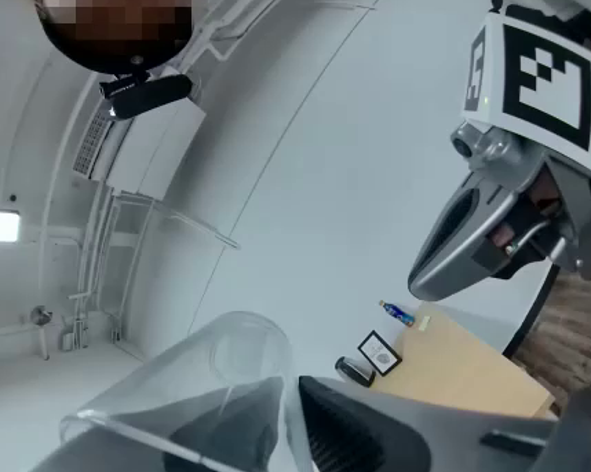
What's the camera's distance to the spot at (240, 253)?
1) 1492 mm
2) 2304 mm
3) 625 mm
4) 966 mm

1

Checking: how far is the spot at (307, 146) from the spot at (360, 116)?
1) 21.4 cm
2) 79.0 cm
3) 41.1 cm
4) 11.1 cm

3

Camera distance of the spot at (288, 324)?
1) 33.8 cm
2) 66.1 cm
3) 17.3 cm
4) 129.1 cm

4

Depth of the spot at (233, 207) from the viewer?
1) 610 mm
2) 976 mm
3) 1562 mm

3

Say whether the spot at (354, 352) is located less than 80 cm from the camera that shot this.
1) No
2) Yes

1

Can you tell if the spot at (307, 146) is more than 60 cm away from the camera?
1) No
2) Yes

2

